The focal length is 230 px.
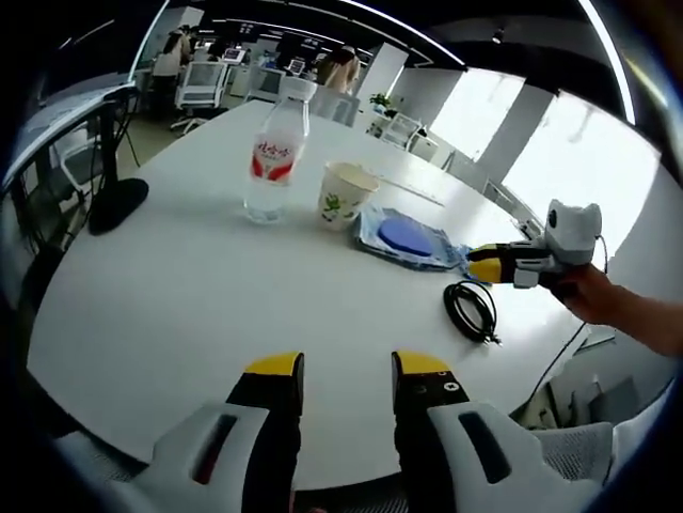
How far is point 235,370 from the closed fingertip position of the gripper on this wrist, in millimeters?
92

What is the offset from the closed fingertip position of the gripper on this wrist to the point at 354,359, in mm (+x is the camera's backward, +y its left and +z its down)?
(-64, -8, 44)

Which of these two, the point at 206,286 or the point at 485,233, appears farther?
the point at 485,233

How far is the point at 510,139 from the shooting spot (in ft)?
7.250

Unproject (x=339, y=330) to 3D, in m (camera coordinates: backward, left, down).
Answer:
(-0.205, 0.008, 0.071)

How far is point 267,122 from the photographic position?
0.611 ft

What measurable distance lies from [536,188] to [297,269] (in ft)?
9.645

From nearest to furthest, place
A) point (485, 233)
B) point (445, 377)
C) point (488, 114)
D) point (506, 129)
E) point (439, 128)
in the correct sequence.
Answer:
point (445, 377) < point (485, 233) < point (506, 129) < point (488, 114) < point (439, 128)

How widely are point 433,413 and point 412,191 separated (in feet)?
1.988

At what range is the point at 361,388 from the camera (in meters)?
0.170

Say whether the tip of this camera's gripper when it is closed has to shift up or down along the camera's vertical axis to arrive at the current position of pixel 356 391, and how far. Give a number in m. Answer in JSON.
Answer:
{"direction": "down", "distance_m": 0.065}

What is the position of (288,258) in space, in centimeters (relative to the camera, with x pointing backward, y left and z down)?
(-24.3, 6.6, 0.3)

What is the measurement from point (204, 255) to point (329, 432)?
0.645 feet

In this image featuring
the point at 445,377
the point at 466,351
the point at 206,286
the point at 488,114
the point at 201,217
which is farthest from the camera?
the point at 488,114

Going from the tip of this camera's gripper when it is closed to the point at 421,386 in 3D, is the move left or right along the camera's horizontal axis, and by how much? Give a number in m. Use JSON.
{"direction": "right", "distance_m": 0.027}

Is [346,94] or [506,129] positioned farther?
[506,129]

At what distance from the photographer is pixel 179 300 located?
15.3 cm

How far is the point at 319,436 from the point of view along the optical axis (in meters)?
0.127

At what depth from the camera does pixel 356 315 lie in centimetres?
22.6

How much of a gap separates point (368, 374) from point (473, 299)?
0.248m

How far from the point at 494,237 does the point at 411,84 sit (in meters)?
5.970

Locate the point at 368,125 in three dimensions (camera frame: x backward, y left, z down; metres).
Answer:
(-3.108, -0.318, -2.020)

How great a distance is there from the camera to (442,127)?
3590 millimetres

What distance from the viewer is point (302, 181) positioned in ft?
1.246

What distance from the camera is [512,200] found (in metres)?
2.180

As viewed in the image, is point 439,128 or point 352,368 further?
point 439,128

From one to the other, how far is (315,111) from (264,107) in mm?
309
